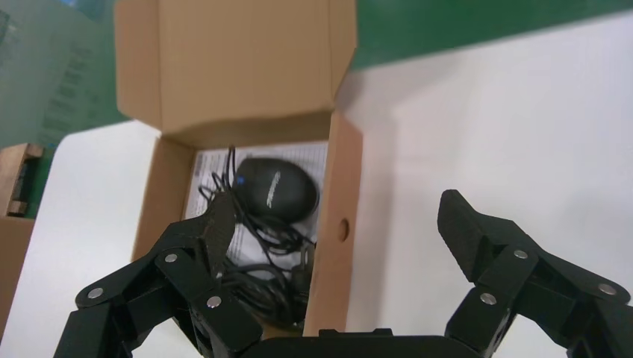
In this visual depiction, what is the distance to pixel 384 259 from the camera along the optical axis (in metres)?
0.25

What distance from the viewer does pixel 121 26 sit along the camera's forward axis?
0.36m

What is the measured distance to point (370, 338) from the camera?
6.8cm

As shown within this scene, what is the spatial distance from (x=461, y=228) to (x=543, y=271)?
31 millimetres

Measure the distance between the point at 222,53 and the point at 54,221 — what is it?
1.745ft

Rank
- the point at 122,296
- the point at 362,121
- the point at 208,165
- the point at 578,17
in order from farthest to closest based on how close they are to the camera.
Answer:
the point at 208,165 > the point at 362,121 > the point at 578,17 > the point at 122,296

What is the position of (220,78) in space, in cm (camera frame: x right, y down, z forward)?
(-9.5, -10.1, 31.4)

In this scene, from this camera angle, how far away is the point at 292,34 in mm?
269

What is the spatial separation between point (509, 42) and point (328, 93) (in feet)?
0.43

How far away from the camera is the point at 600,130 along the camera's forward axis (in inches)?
7.46

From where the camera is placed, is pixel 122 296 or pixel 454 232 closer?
pixel 122 296

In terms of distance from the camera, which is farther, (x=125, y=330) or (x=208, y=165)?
(x=208, y=165)

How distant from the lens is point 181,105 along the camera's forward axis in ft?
1.14

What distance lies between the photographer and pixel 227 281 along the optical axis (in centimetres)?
28.6

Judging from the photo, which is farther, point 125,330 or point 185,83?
point 185,83

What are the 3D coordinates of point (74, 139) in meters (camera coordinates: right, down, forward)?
(-0.466, -0.082, 0.615)

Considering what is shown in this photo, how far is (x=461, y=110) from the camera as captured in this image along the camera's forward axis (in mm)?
235

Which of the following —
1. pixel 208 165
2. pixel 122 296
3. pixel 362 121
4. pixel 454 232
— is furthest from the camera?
pixel 208 165

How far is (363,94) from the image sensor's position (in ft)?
0.93

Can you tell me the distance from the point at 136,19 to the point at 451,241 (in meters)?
0.41

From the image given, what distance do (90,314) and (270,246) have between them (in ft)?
0.68

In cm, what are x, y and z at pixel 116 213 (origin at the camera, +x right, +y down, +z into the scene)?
(-30.1, 4.6, 48.0)

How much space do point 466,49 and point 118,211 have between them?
1.610 ft
